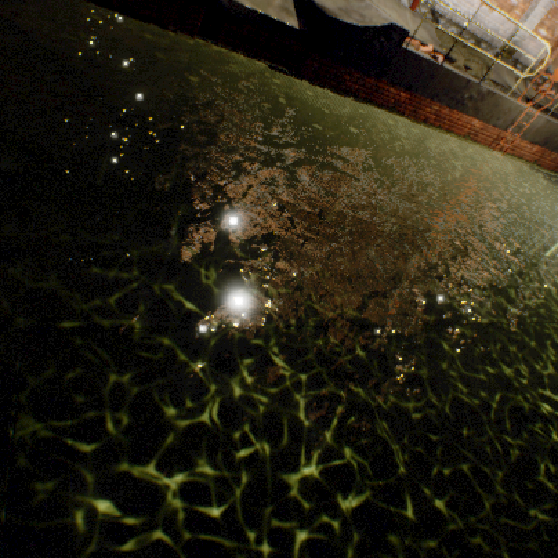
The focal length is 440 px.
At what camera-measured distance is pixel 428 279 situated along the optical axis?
11823mm

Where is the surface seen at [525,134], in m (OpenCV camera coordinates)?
(6.15, -3.59, 10.16)

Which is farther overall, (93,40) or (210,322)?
(210,322)

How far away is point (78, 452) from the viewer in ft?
20.0

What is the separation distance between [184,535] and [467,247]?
10700 mm

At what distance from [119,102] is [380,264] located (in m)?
7.07

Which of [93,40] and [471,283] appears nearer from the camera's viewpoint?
[93,40]

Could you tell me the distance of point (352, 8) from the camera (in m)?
7.34

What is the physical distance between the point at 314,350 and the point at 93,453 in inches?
161

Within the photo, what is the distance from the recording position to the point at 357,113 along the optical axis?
27.2ft

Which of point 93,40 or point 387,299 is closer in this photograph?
point 93,40

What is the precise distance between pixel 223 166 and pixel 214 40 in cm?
247

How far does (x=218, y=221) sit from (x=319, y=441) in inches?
177

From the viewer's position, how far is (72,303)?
7.15 metres

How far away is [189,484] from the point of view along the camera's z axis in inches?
255

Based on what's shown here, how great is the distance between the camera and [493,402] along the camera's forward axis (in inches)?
403

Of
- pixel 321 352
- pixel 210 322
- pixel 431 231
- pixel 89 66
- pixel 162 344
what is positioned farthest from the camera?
pixel 431 231

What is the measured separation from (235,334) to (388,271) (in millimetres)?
4761

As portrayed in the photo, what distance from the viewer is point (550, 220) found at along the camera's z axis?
13.9m

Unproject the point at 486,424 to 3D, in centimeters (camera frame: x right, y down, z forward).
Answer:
(452, 312, 974)

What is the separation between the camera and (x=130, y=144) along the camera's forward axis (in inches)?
294

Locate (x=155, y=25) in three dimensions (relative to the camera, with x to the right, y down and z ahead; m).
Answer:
(-1.78, -3.65, 6.09)

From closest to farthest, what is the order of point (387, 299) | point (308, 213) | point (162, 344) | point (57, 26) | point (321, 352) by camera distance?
1. point (57, 26)
2. point (162, 344)
3. point (321, 352)
4. point (308, 213)
5. point (387, 299)
